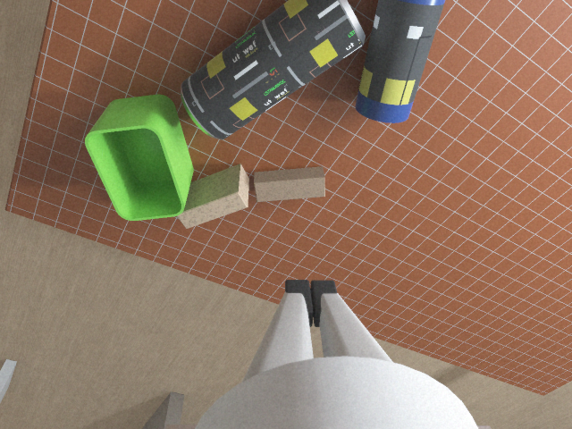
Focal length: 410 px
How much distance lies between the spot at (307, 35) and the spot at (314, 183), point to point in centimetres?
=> 14.3
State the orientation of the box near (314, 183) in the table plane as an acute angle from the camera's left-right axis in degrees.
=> 4
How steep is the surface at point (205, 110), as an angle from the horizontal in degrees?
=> 16
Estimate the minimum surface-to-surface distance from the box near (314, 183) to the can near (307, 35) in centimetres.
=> 5.7
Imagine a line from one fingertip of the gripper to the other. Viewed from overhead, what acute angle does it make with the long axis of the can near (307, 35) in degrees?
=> 36
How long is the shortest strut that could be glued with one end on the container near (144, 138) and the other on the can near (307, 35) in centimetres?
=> 2.3
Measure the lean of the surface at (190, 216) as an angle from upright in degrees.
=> 90
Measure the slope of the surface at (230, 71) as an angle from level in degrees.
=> 40
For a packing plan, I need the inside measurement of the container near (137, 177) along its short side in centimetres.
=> 5.3
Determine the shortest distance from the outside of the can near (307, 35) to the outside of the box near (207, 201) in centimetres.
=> 4.4
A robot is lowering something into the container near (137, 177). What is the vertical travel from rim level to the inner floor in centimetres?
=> 5.4
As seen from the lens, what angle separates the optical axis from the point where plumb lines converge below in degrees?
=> 39
